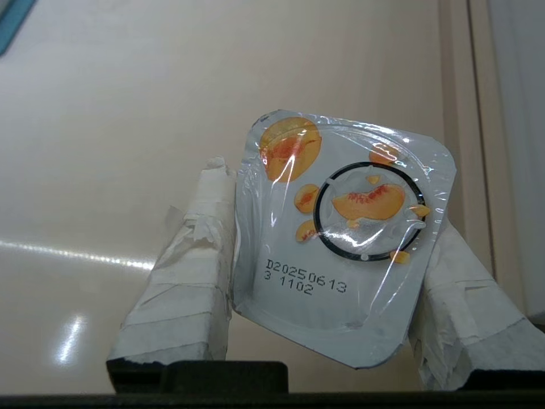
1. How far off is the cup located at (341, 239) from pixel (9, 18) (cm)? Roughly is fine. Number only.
49
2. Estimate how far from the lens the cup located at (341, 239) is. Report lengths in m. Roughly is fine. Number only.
0.11
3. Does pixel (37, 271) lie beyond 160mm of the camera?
yep
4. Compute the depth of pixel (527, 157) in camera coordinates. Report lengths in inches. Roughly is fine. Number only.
9
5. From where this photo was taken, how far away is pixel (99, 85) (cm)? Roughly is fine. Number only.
36
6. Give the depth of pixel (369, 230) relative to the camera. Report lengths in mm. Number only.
106
